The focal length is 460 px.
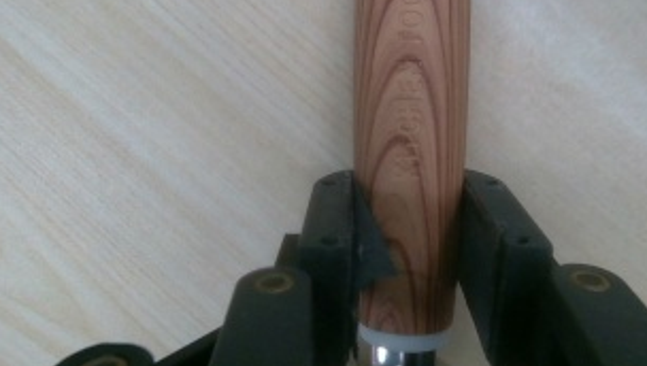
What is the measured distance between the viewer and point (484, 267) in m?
0.079

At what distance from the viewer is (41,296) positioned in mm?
138

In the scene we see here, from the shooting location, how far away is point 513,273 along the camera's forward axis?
7.2cm

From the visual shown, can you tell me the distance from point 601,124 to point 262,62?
8.4 cm

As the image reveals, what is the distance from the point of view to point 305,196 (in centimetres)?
12.1

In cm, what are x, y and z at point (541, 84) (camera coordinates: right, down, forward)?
(5.2, -2.4, 10.6)

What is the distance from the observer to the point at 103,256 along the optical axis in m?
0.133

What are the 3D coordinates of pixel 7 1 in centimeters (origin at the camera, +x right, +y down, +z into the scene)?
(-8.0, -4.7, 12.4)

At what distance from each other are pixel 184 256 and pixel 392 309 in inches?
2.52

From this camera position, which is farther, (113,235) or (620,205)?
(113,235)

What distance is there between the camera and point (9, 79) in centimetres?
12.8

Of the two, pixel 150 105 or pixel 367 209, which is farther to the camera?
pixel 150 105

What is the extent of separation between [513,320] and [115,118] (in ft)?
0.351

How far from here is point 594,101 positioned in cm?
10.5

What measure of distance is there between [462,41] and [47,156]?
11.1cm

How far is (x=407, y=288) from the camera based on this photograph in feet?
0.298

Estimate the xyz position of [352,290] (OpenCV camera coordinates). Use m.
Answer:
(0.005, 0.018, 0.079)

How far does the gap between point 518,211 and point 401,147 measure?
24 millimetres

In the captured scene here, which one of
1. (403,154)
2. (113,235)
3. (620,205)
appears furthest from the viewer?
(113,235)

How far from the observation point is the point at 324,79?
0.114m

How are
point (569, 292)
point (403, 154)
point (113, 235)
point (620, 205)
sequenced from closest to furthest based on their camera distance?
point (569, 292), point (403, 154), point (620, 205), point (113, 235)

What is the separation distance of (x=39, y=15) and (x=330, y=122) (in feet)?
0.262

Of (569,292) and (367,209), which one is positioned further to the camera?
(367,209)
